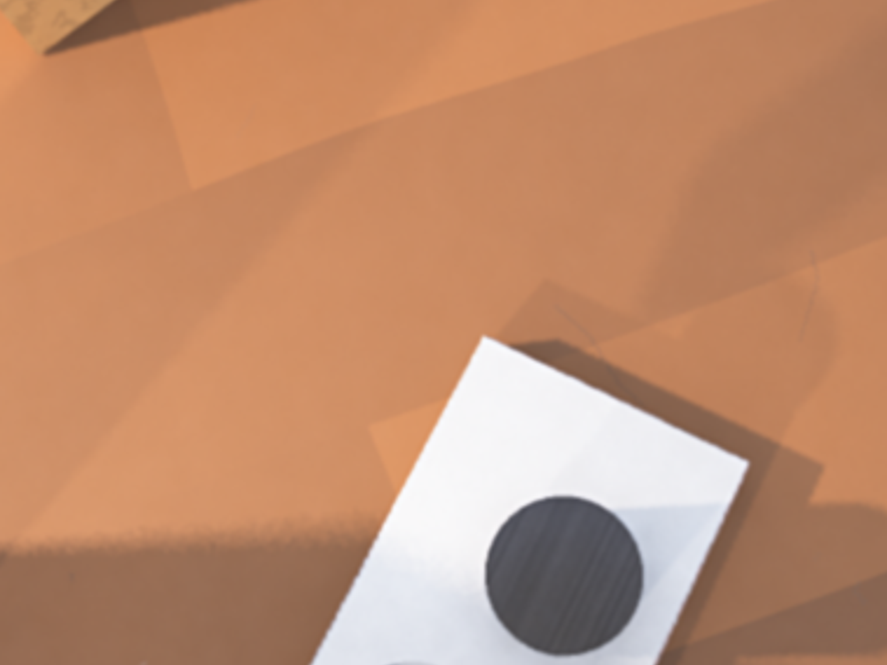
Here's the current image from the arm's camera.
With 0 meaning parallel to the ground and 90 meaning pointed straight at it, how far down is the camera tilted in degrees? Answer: 73
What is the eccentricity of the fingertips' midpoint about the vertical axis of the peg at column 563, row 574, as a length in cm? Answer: 5.2
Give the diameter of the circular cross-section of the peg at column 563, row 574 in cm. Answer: 2.5
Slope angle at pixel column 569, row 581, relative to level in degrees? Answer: 0
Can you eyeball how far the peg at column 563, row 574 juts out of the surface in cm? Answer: 2.0
